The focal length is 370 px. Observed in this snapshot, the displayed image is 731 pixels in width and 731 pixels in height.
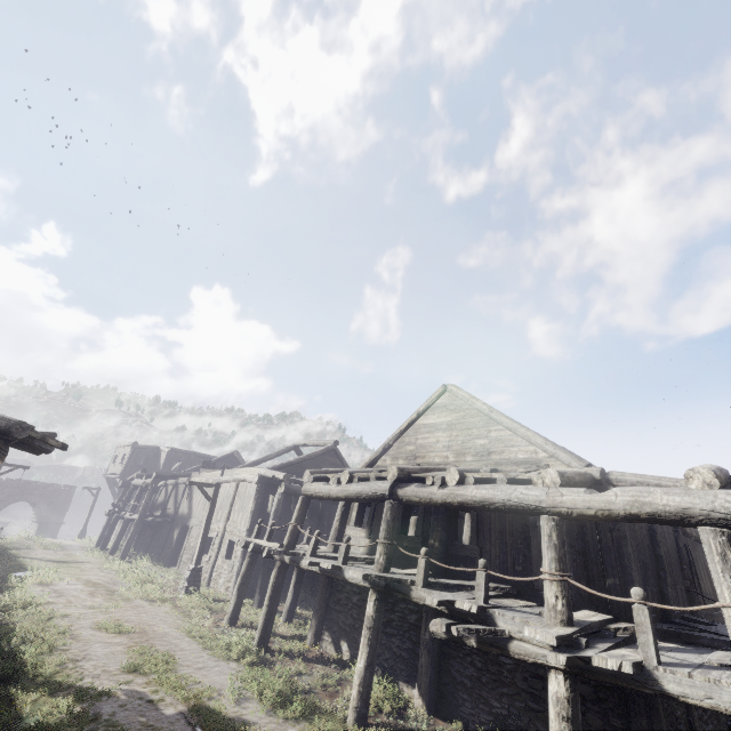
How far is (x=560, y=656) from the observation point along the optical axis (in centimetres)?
538

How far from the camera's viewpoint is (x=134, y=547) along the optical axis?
1049 inches

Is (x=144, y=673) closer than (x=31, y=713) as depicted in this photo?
No

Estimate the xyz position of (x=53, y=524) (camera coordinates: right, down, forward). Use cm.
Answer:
(-3277, 1672, 3834)

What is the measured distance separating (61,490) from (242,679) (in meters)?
43.2

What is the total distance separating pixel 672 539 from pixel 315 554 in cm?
1034

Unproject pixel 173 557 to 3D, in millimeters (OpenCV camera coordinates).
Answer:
(-11790, 11790, 22391)

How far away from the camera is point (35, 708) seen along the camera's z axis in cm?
682

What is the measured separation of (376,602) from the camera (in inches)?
345

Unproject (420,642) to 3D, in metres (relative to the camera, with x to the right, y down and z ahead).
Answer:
(1.44, 7.19, 9.49)

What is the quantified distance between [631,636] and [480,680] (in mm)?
3912

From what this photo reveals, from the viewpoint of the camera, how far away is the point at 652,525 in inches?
370

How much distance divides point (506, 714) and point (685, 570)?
21.8 ft

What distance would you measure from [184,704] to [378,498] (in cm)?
589

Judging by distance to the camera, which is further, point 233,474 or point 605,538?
point 233,474

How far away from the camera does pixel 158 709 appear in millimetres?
7160

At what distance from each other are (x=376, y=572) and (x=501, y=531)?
352 cm

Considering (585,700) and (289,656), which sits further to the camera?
(289,656)

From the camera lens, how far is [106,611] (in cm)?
1237

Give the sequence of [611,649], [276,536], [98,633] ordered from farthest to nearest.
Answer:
[276,536], [98,633], [611,649]

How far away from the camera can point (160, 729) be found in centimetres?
658

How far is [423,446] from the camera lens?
13.2 m

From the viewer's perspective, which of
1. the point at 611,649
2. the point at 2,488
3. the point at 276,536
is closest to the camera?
the point at 611,649
